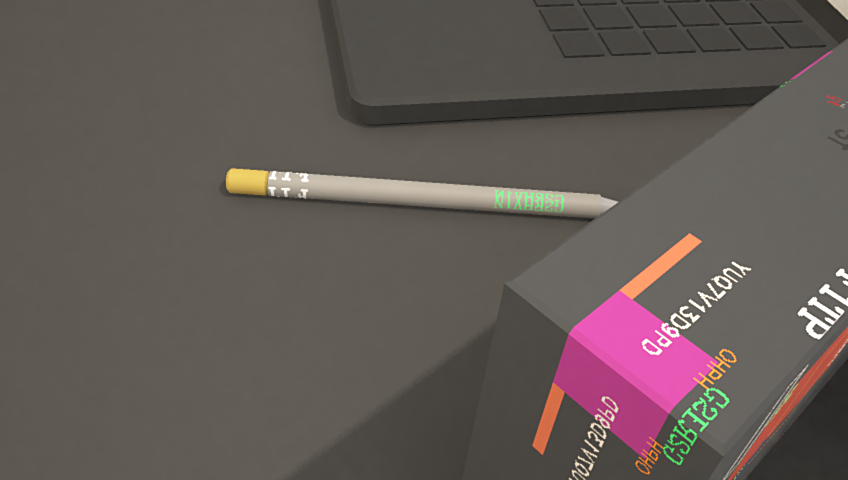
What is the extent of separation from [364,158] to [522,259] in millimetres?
67

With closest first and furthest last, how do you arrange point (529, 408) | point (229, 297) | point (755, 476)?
1. point (529, 408)
2. point (755, 476)
3. point (229, 297)

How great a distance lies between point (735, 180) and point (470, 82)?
166mm

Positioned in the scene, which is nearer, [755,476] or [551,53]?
[755,476]

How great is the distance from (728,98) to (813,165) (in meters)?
0.181

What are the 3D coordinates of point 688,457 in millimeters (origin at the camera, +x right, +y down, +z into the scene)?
(33, 27, 98)

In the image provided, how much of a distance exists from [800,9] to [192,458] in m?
0.305

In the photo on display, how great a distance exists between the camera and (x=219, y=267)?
0.230m

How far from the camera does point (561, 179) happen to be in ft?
0.882

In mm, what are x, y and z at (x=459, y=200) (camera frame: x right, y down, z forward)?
(11, -12, 250)

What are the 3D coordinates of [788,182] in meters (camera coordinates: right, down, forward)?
(0.059, -0.009, 0.129)

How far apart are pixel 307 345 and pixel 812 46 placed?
0.240 meters

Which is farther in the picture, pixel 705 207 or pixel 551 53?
pixel 551 53

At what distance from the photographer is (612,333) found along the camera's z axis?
104mm

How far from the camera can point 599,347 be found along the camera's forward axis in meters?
0.103

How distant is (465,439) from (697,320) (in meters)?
0.101

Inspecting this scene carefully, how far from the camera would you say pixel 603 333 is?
104mm

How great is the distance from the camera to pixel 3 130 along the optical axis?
266 millimetres

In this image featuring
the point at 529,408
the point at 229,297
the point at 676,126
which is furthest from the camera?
the point at 676,126

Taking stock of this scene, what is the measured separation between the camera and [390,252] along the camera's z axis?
239 mm

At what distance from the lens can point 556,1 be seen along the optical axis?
0.329 metres

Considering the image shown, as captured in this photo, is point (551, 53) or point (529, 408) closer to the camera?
point (529, 408)

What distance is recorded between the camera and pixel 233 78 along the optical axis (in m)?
0.297
